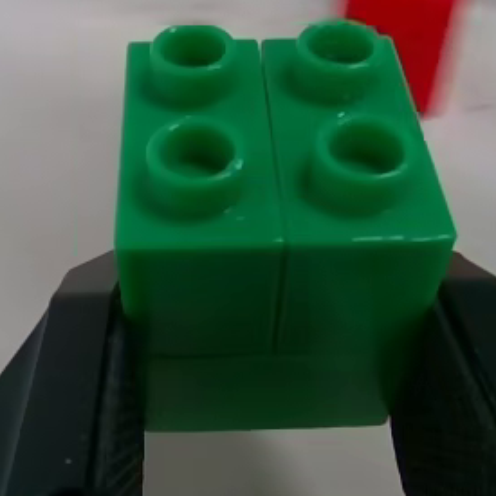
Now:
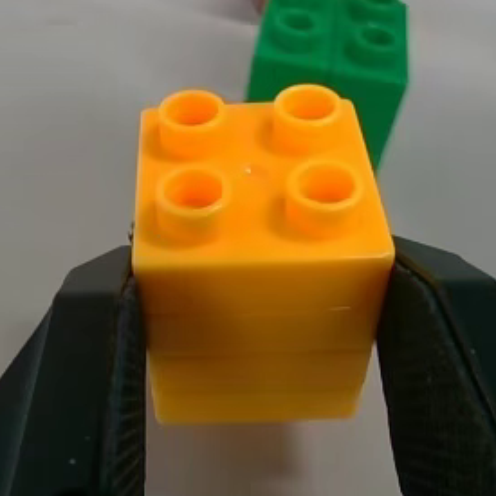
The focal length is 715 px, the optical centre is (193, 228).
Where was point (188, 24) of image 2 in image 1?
hidden
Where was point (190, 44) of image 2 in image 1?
hidden
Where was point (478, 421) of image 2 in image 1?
on the gripper
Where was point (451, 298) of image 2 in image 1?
on the gripper
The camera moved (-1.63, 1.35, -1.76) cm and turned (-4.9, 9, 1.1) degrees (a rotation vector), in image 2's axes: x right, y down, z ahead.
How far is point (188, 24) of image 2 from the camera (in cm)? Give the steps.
Same point in image 1: hidden, so can't triangulate
Estimated depth ≈ 21.4 cm
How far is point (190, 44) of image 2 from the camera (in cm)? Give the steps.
Same point in image 1: hidden, so can't triangulate
Estimated depth ≈ 20.7 cm
